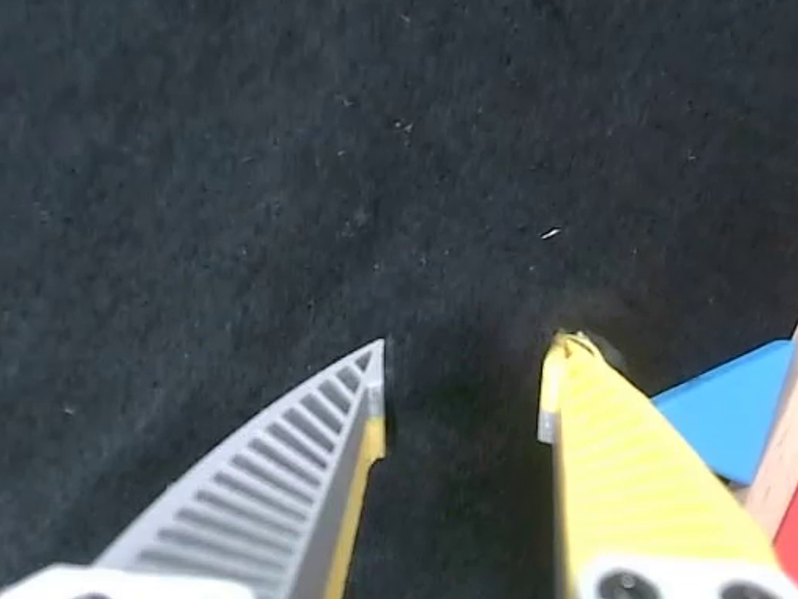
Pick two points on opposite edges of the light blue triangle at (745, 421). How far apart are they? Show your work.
True span ≈ 2.1 cm
Opposite edges: (719, 367), (761, 455)
Span in the image = sqrt((761 - 719)^2 + (455 - 367)^2) = 98 px
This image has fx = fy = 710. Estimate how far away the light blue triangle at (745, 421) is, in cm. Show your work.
Depth = focal length * true span / span in the image = 710 * 2.1 / 98 = 15.2 cm
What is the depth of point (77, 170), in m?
0.151
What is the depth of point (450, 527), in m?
0.154
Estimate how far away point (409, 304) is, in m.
0.156
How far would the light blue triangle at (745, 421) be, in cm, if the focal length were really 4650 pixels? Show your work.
Depth = focal length * true span / span in the image = 4650 * 2.1 / 98 = 99.6 cm
